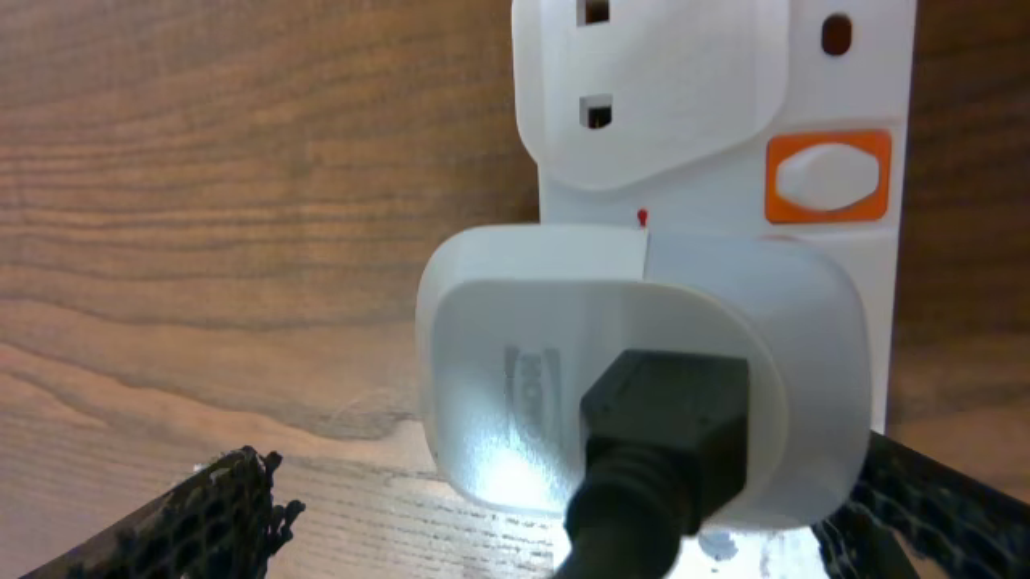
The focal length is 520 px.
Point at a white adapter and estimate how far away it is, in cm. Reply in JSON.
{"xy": [713, 110], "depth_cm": 9.2}
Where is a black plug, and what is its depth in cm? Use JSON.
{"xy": [663, 407], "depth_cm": 5.1}
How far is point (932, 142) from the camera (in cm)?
10.4
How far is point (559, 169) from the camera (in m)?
0.103
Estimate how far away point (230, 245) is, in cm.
17.5
